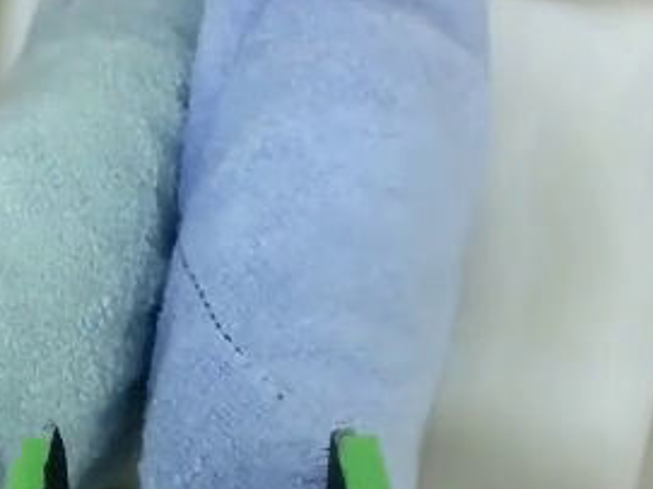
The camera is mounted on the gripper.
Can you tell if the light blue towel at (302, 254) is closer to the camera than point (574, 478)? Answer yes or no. yes
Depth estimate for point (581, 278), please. It's about 31.3 centimeters away.
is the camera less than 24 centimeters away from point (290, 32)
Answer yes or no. yes
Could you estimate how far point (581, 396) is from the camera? It's about 31.9 centimeters away.
